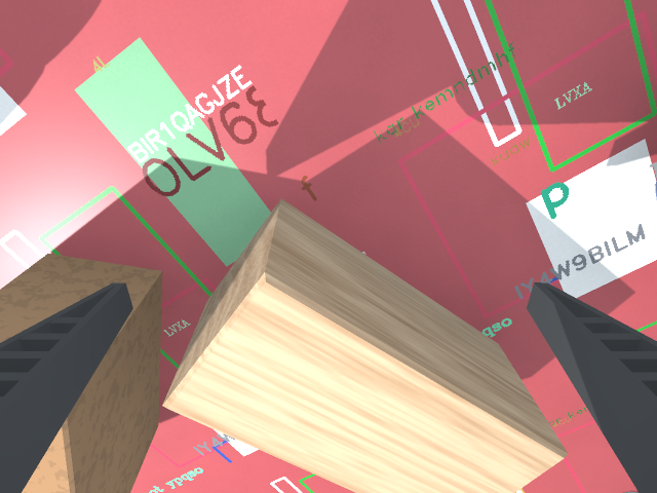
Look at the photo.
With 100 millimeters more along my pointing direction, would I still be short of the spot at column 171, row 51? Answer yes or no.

no

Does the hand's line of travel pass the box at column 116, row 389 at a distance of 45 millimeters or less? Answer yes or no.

no

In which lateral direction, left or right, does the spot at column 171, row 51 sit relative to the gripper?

left

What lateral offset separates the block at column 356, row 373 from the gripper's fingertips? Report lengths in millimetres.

right 7 millimeters

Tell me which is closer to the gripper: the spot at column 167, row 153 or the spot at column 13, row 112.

the spot at column 167, row 153

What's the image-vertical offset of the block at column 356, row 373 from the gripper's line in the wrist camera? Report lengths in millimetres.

down 17 millimeters

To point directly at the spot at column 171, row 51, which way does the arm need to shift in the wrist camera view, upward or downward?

up

